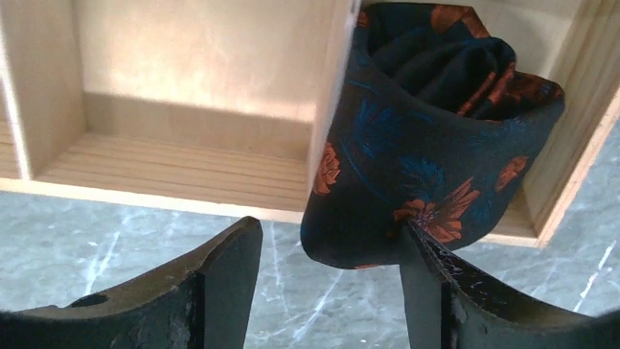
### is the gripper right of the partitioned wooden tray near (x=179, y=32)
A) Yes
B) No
A

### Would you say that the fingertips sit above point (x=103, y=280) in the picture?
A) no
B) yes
B

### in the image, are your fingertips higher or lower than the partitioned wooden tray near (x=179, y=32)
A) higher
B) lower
B

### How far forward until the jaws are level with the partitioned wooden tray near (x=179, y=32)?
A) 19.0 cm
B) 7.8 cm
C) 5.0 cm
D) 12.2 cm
B

